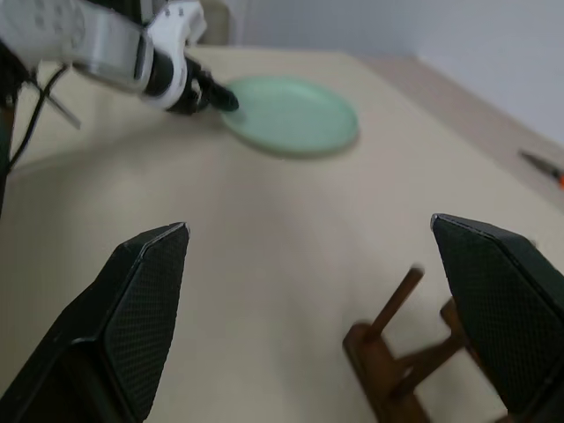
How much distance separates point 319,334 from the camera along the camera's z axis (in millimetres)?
259

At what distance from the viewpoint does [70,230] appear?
29.8 centimetres

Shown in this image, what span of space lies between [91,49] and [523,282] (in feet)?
1.085

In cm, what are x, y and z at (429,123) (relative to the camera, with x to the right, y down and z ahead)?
(24.9, -14.3, 56.6)

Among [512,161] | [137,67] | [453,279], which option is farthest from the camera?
[512,161]

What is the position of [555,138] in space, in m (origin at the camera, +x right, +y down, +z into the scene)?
(0.478, -0.125, 0.591)

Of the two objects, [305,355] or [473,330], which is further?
[305,355]

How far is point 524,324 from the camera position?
0.065m

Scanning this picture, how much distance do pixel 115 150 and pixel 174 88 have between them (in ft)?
0.319

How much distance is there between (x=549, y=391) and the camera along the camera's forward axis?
0.201 feet

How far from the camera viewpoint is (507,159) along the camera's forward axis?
1.691 feet

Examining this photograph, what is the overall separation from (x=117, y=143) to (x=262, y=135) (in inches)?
6.73

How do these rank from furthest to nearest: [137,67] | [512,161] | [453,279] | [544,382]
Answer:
[512,161]
[137,67]
[453,279]
[544,382]

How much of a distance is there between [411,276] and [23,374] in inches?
7.34

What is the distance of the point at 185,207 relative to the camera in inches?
13.31

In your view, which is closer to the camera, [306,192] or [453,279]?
[453,279]

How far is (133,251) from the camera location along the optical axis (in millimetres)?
73

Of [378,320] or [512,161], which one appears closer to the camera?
[378,320]

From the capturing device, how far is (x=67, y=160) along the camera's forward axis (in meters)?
0.360

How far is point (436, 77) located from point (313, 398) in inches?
29.42

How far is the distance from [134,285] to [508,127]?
71.8 centimetres

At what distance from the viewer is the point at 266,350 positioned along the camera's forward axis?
24.5 cm

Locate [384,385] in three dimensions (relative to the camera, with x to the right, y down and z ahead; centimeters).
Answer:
(6.8, 11.1, 21.9)
